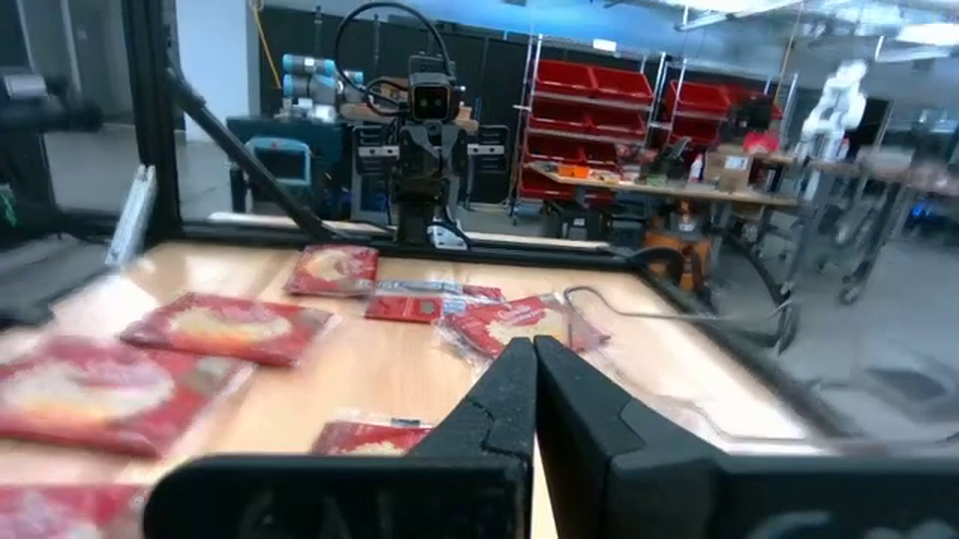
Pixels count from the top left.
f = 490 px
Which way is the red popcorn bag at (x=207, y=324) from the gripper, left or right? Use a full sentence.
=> Relative to my fingers, the red popcorn bag at (x=207, y=324) is on my left.
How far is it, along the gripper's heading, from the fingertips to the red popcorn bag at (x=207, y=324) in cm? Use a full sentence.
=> The forward offset of the red popcorn bag at (x=207, y=324) from the gripper's fingertips along the approach axis is 31.0 centimeters.
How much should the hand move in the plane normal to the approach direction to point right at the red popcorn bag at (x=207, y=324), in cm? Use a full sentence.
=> To line the gripper up with the red popcorn bag at (x=207, y=324) in its own frame, it should move 26.7 centimeters left and 14.9 centimeters down.
